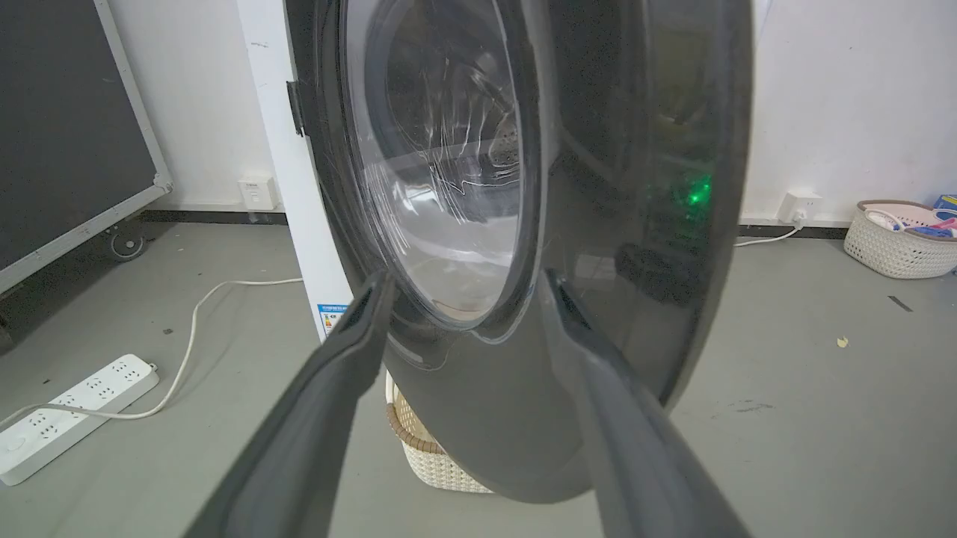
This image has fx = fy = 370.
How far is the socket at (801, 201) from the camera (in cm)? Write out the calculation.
Real size ≈ 11.2 cm
Opposite edges: (791, 223), (808, 189)
Size in the image = √((808 - 791)² + (223 - 189)²) = 38 px
Depth = focal length · real size / size in the image = 370 · 11.2 / 38 = 109.1 cm
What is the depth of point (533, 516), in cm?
48.6
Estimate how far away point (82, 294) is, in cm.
88.1
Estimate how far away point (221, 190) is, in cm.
112.3
